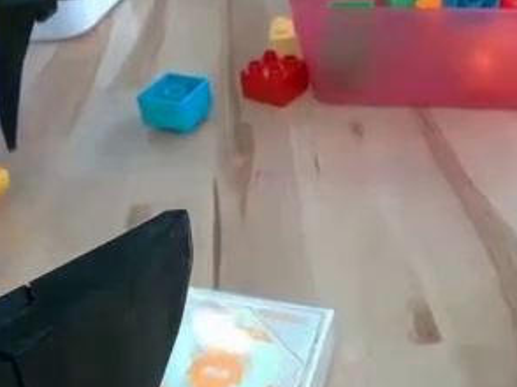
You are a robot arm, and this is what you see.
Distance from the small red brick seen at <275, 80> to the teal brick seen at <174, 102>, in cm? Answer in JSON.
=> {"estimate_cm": 6.3}
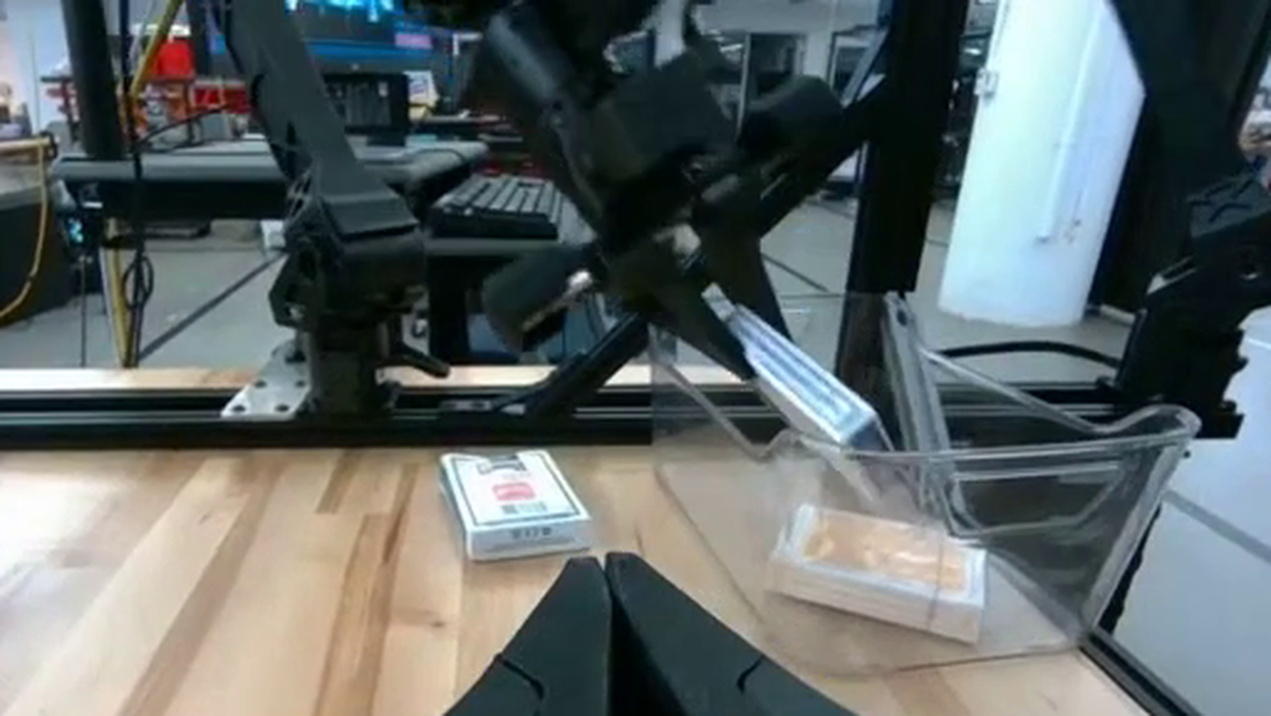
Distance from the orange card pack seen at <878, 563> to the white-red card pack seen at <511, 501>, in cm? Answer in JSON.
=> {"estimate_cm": 18.9}
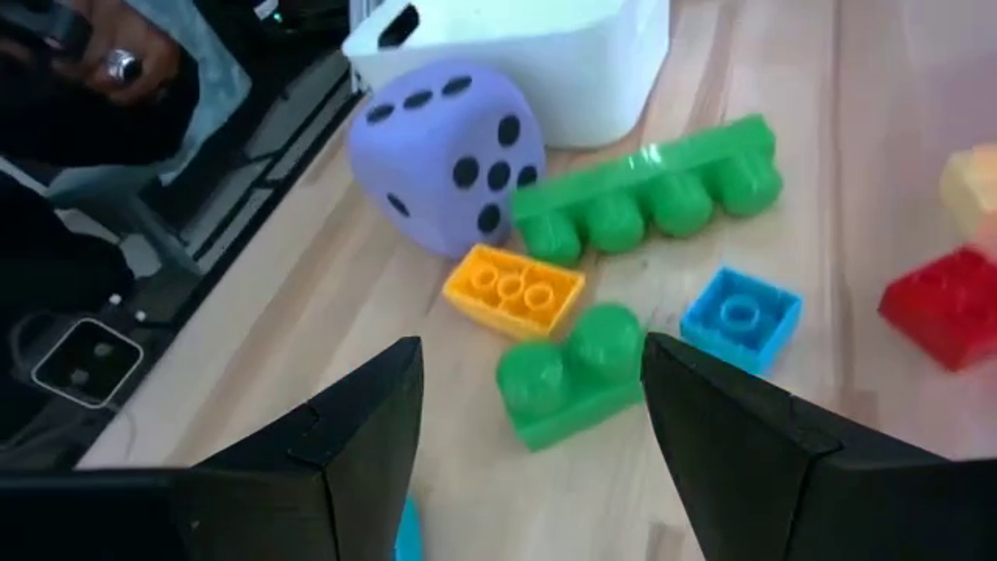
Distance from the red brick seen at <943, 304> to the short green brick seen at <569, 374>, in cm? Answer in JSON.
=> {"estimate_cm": 12.8}
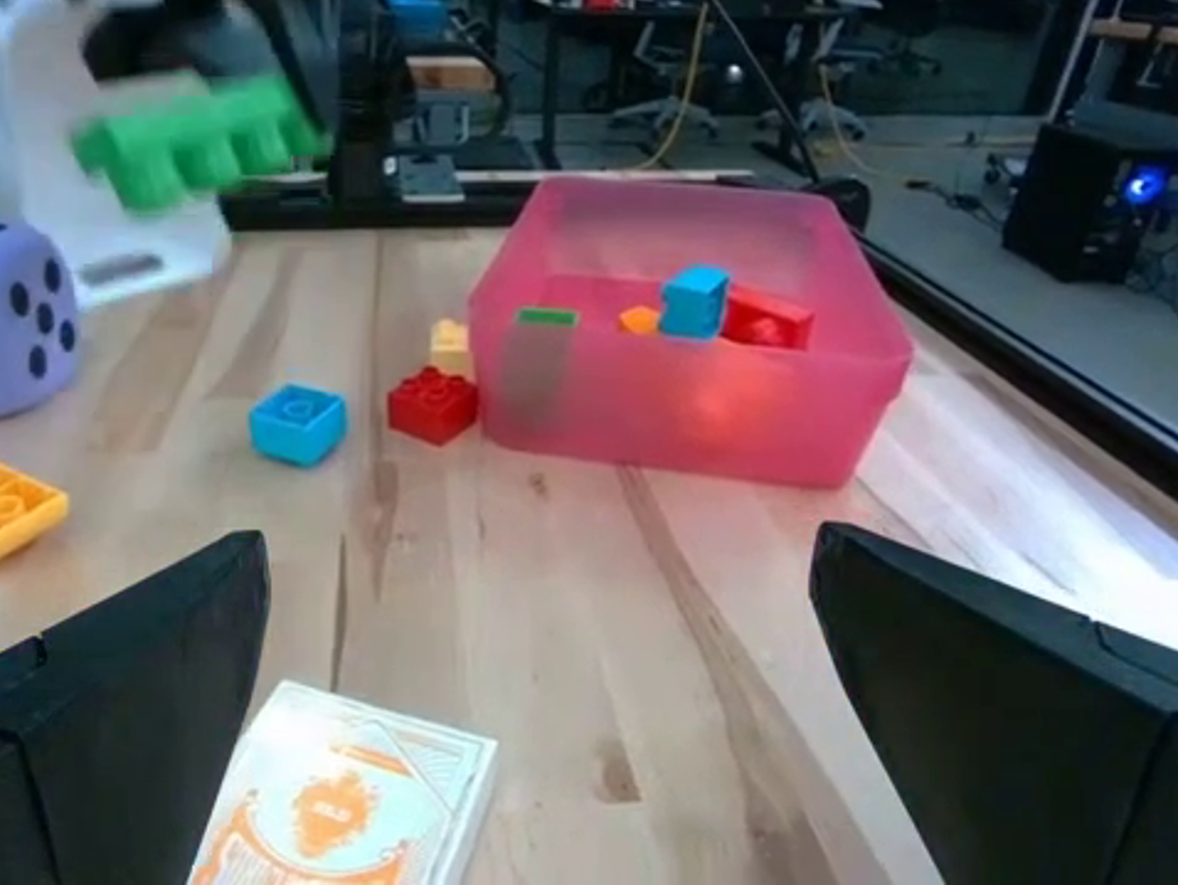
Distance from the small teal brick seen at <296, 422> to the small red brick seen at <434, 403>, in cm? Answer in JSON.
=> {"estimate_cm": 6.3}
